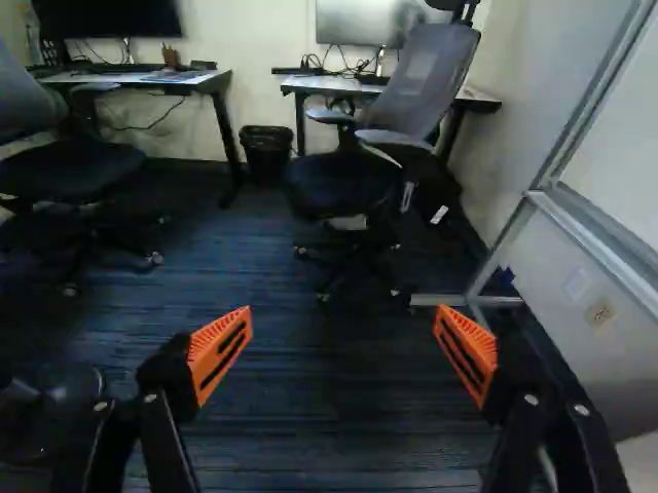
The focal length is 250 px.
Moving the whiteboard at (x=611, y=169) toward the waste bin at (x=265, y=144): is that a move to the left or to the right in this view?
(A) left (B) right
(A)
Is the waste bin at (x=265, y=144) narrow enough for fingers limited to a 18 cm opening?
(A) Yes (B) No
(B)
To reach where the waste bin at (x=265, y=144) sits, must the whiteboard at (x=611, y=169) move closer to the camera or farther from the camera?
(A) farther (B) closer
(A)
